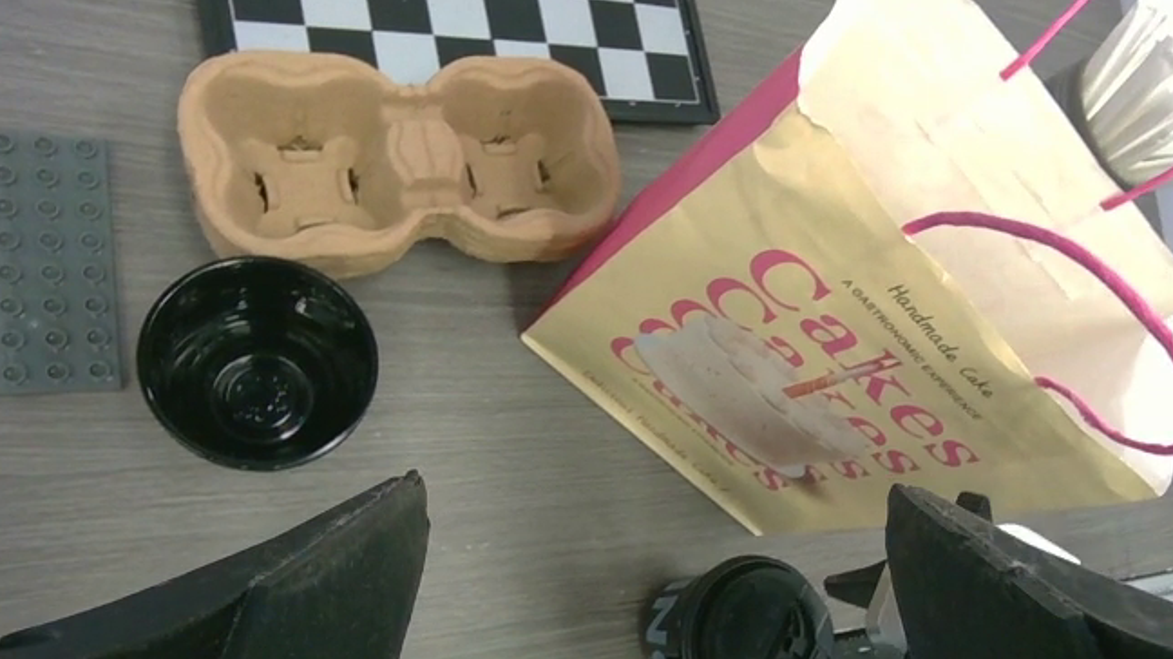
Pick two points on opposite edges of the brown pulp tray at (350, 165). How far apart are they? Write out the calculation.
Physical size ≈ 21.1 cm
Edge pixels: (187, 165), (618, 165)
Apparent size = 618 - 187 = 431 px
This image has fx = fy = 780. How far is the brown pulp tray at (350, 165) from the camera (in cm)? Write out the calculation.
Depth = focal length · physical size / apparent size = 780 · 21.1 / 431 = 38.2 cm
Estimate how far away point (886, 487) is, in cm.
40.0
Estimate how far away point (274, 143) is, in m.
0.399
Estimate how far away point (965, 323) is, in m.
0.276
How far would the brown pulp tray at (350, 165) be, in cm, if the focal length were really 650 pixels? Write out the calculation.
Depth = focal length · physical size / apparent size = 650 · 21.1 / 431 = 31.8 cm
